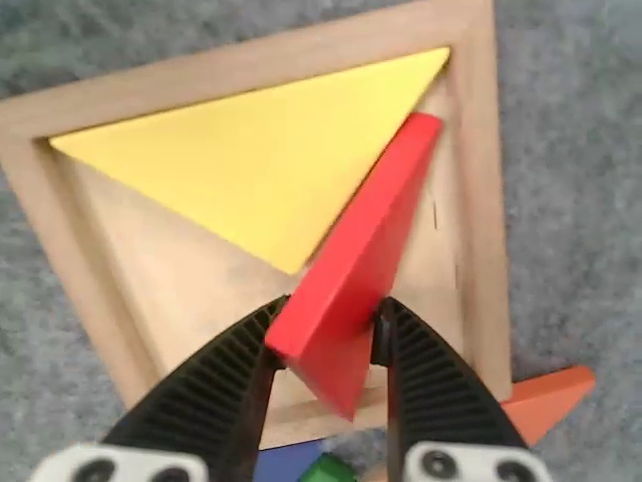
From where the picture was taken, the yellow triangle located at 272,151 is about 12 centimeters away.
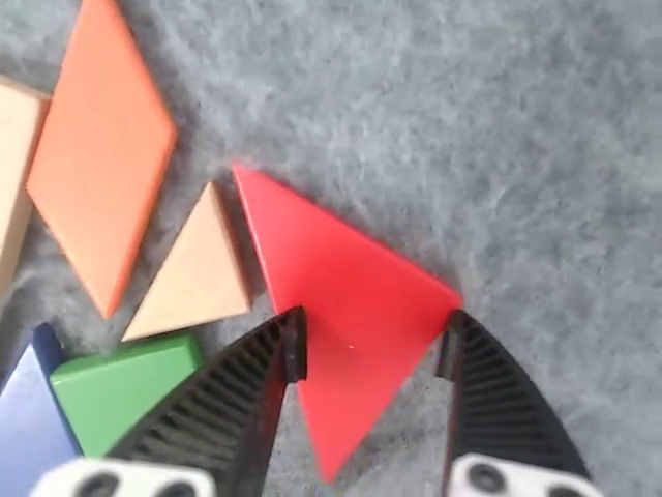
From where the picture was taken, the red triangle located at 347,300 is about 12 centimeters away.
